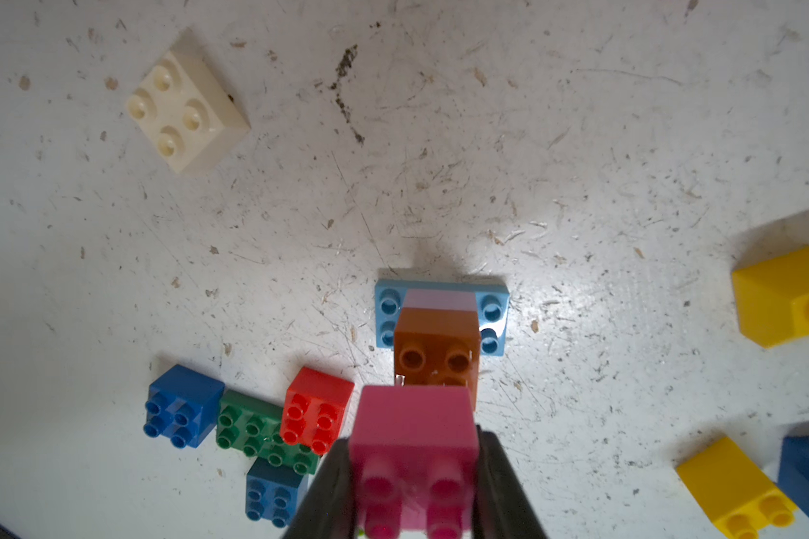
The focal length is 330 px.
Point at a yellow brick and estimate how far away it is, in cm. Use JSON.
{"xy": [742, 500], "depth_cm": 15.4}
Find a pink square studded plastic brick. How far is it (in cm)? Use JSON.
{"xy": [412, 439], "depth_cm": 7.2}
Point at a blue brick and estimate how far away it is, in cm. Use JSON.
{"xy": [183, 401], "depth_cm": 18.2}
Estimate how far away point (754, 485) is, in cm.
15.3
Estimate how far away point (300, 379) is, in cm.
18.0
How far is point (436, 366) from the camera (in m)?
0.12
